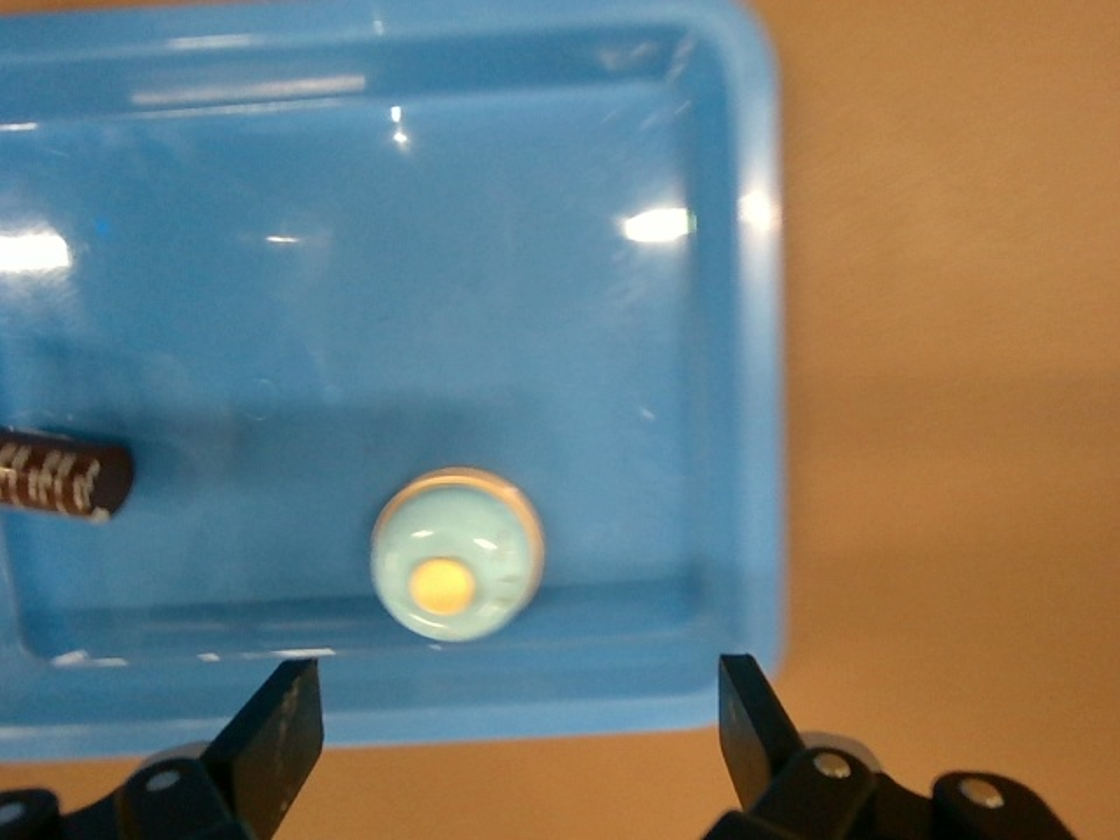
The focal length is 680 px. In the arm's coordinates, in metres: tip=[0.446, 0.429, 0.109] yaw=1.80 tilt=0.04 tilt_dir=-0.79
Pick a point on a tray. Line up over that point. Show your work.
Tray: at (735, 315)
Going straight down, the gripper lands at: (541, 545)
Error right in the image ≈ 0.068 m
Error up in the image ≈ 0.085 m
Image right, in the arm's axes = (cos(yaw), sin(yaw)) = (cos(1.80), sin(1.80)) = (-0.227, 0.974)
Image up, in the arm's axes = (-sin(yaw), cos(yaw)) = (-0.974, -0.227)
Move = error right * image right + error up * image up = 0.068 * (-0.227, 0.974) + 0.085 * (-0.974, -0.227) = (-0.098, 0.047) m
Goal = tip + move = (0.446, 0.429) + (-0.098, 0.047) = (0.348, 0.476) m
Distance to move = sqrt((-0.098)^2 + 0.047^2) = 0.109 m
Lined up before the move (within 0.02 m)? 0.109 >= 0.02, so no
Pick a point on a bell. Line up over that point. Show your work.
Bell: at (457, 557)
Going straight down, the gripper lands at: (541, 545)
Error right in the image ≈ -0.028 m
Error up in the image ≈ 0.003 m
Image right, in the arm's axes = (cos(yaw), sin(yaw)) = (cos(1.80), sin(1.80)) = (-0.227, 0.974)
Image up, in the arm's axes = (-sin(yaw), cos(yaw)) = (-0.974, -0.227)
Move = error right * image right + error up * image up = -0.028 * (-0.227, 0.974) + 0.003 * (-0.974, -0.227) = (0.003, -0.028) m
Goal = tip + move = (0.446, 0.429) + (0.003, -0.028) = (0.449, 0.401) m
Distance to move = sqrt(0.003^2 + (-0.028)^2) = 0.028 m
Lined up before the move (within 0.02 m)? 0.028 >= 0.02, so no
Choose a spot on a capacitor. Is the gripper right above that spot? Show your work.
Capacitor: at (62, 478)
Going straight down, the gripper lands at: (541, 545)
Error right in the image ≈ -0.178 m
Error up in the image ≈ 0.028 m
Image right, in the arm's axes = (cos(yaw), sin(yaw)) = (cos(1.80), sin(1.80)) = (-0.227, 0.974)
Image up, in the arm's axes = (-sin(yaw), cos(yaw)) = (-0.974, -0.227)
Move = error right * image right + error up * image up = -0.178 * (-0.227, 0.974) + 0.028 * (-0.974, -0.227) = (0.013, -0.180) m
Goal = tip + move = (0.446, 0.429) + (0.013, -0.180) = (0.459, 0.249) m
Distance to move = sqrt(0.013^2 + (-0.180)^2) = 0.180 m
Lined up (within 0.02 m)? 0.180 >= 0.02, so no
